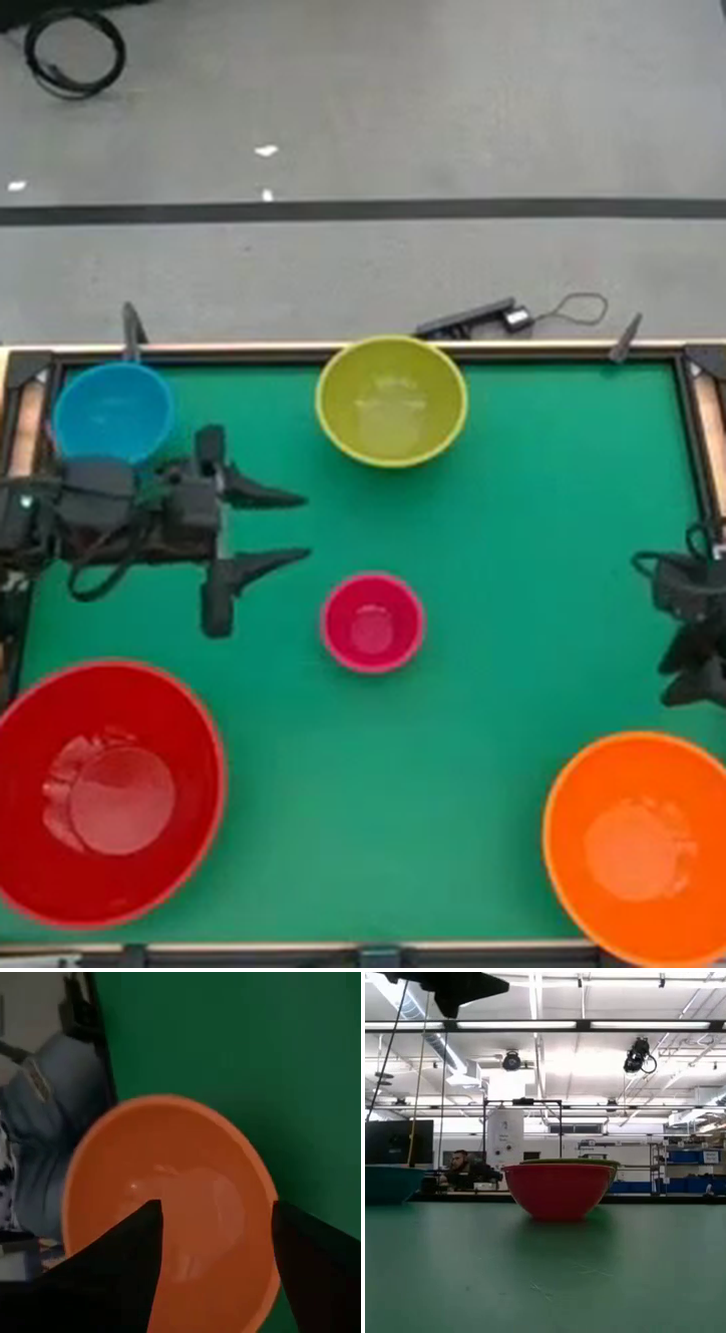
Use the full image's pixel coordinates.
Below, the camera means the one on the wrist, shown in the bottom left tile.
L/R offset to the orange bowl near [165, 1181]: 3.4cm to the left
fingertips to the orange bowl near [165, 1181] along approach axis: 22.3cm
